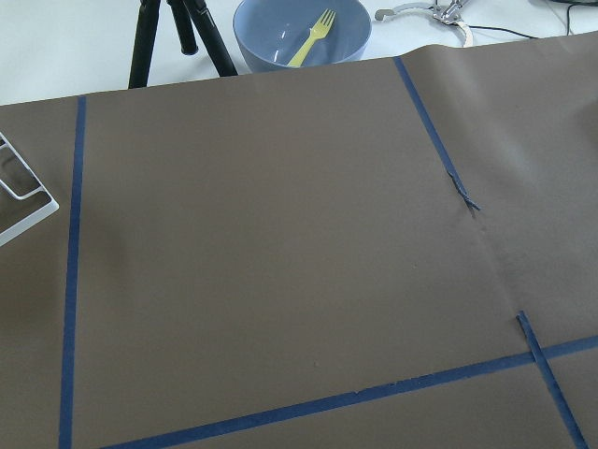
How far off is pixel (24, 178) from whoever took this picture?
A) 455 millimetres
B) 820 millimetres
A
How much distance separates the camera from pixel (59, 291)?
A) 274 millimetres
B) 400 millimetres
B
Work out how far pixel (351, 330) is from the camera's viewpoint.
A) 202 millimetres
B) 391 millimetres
B
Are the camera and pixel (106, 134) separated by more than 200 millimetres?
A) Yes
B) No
A
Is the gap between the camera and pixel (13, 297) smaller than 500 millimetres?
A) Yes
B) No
A
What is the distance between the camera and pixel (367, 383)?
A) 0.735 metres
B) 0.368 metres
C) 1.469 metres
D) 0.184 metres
B
